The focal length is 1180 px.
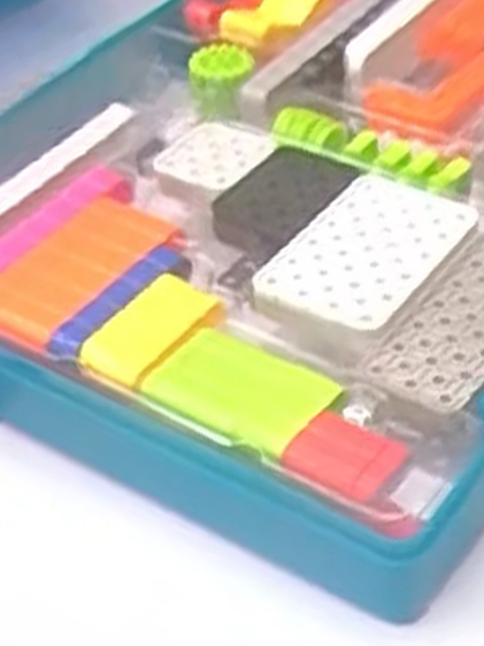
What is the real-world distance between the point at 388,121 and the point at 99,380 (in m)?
0.169

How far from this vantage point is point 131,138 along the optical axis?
49.2 centimetres

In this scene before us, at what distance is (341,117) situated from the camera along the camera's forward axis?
48.4 cm

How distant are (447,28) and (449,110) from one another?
68 millimetres

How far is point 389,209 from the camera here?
16.78 inches

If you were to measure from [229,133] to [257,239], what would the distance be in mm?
73

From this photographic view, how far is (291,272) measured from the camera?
0.405 metres

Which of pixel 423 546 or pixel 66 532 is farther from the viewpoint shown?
pixel 66 532

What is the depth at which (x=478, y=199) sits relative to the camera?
1.448 feet

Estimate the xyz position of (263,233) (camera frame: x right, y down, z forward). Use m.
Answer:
(0.008, -0.031, 0.419)

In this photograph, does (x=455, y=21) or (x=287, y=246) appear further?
(x=455, y=21)

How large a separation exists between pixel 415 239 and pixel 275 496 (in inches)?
4.56

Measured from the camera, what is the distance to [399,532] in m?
0.321

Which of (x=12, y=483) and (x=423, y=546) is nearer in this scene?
(x=423, y=546)

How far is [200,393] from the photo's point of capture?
1.198 ft

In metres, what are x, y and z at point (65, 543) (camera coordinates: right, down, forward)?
(-0.066, 0.082, 0.437)

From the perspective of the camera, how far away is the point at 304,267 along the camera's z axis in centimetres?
40.6

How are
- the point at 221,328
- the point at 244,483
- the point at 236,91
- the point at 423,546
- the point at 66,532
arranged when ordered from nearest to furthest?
the point at 423,546 → the point at 244,483 → the point at 221,328 → the point at 66,532 → the point at 236,91

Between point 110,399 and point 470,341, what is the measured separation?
0.386 ft

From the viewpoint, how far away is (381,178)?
444 millimetres

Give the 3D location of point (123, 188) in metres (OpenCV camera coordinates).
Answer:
(-0.045, -0.050, 0.464)

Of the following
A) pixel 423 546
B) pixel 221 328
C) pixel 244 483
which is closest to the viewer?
pixel 423 546

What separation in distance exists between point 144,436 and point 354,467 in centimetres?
7.8
